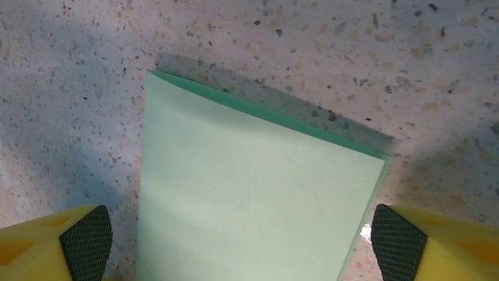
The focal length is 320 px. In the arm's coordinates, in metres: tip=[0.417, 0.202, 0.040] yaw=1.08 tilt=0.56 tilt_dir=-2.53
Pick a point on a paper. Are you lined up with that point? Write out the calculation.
Paper: pixel (256, 197)
Spot straight below the gripper: (281, 180)
Error right in the picture ≈ -0.010 m
Error up in the picture ≈ -0.010 m
Picture right, in the arm's axes = (cos(yaw), sin(yaw)) = (cos(1.08), sin(1.08)) = (0.471, 0.882)
Picture up, in the arm's axes = (-sin(yaw), cos(yaw)) = (-0.882, 0.471)
Move = error right × picture right + error up × picture up = -0.010 × (0.471, 0.882) + (-0.010) × (-0.882, 0.471) = (0.004, -0.014) m
Target = tip + move = (0.417, 0.202) + (0.004, -0.014) = (0.421, 0.188) m
Length of the move = √(0.004² + (-0.014)²) = 0.015 m
Lined up (within 0.02 m)? 0.015 < 0.02, so yes
